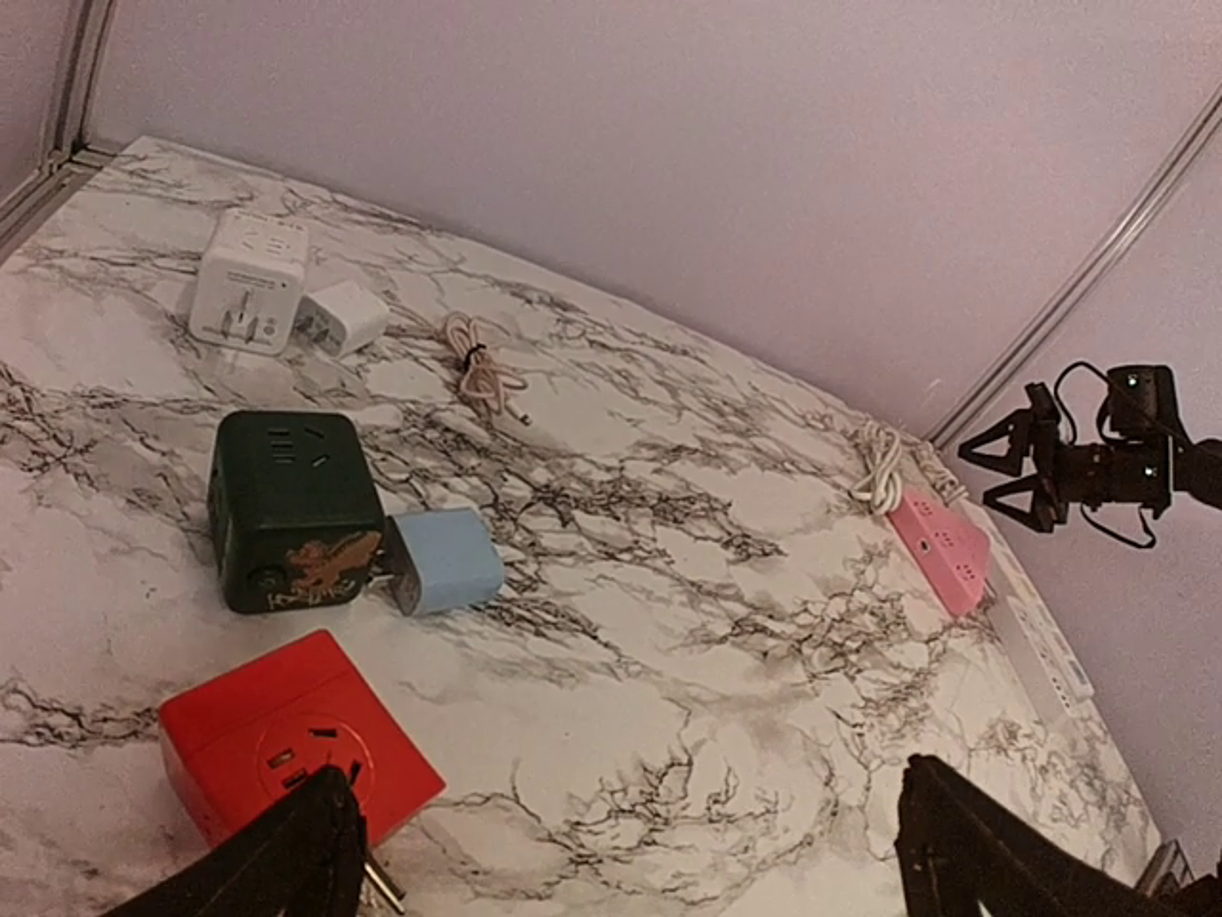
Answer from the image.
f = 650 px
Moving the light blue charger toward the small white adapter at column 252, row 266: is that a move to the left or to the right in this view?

left

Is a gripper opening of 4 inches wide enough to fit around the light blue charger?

yes

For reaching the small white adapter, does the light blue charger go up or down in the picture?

up

